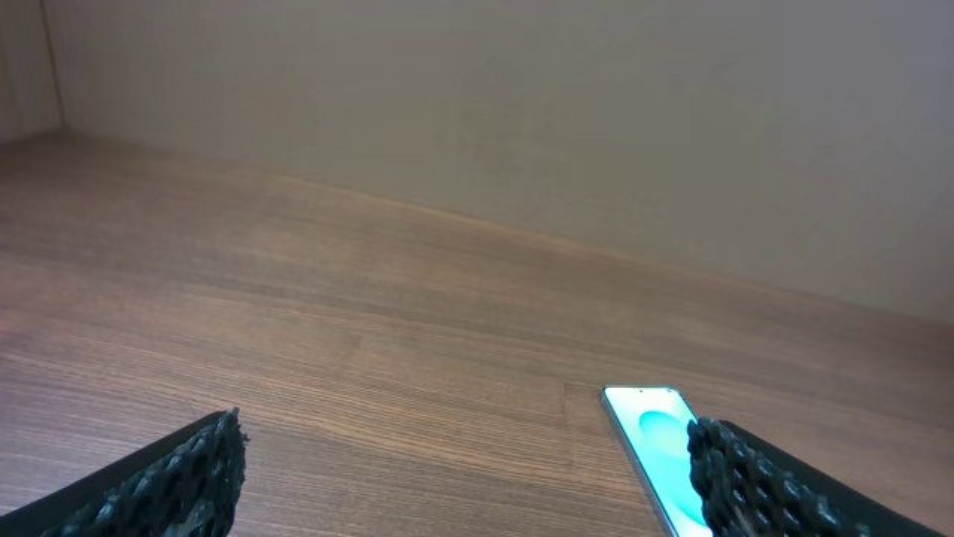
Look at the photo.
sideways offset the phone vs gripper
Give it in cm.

right by 13.2

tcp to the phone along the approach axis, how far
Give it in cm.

21.2

